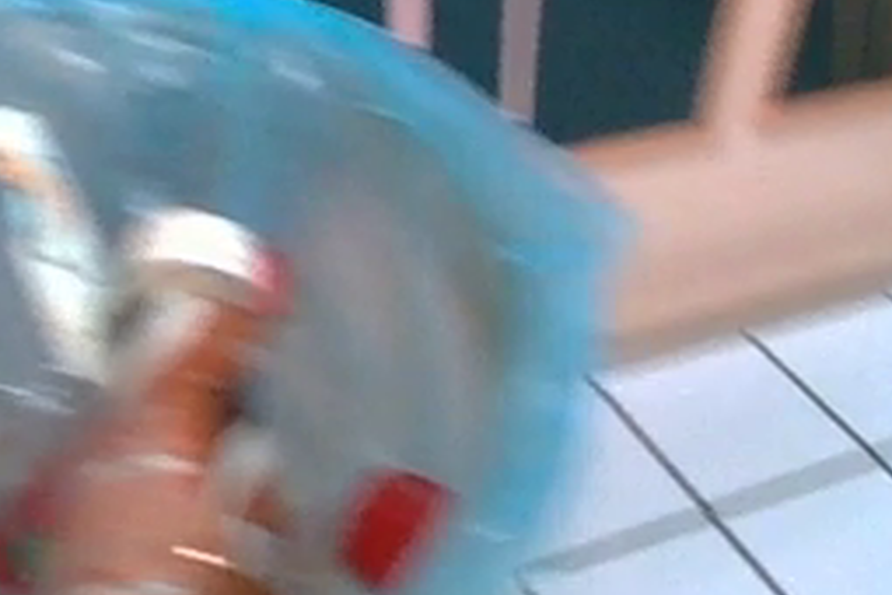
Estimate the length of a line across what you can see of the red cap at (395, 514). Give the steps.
Physical span ≈ 2.6 cm
Edges: (357, 576), (419, 478)
Span in the image = sqrt((419 - 357)^2 + (576 - 478)^2) = 116 px
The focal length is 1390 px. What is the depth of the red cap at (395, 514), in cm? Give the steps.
Distance = focal length * physical span / span in the image = 1390 * 2.6 / 116 = 31.2 cm
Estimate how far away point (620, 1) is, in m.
0.622
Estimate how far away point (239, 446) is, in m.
0.307
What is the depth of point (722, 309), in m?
0.759
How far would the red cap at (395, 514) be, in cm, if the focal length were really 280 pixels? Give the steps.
Distance = focal length * physical span / span in the image = 280 * 2.6 / 116 = 6.3 cm
